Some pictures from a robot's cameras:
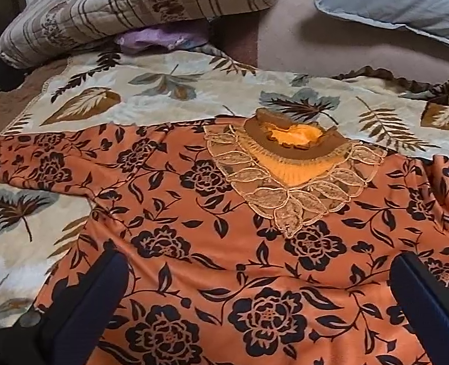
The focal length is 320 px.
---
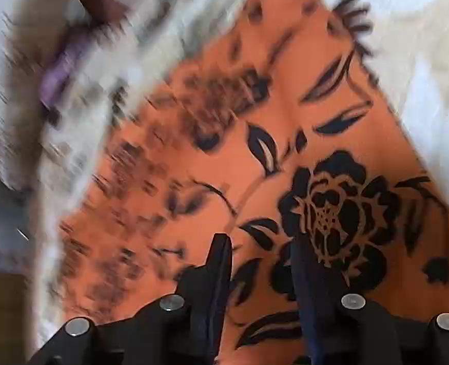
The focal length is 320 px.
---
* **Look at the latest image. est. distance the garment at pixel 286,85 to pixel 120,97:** 37.7 cm
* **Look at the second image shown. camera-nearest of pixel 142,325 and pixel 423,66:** pixel 142,325
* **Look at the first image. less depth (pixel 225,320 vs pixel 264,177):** pixel 225,320
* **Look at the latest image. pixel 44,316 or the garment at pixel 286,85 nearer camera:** the garment at pixel 286,85
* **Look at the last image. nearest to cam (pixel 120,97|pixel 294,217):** pixel 294,217
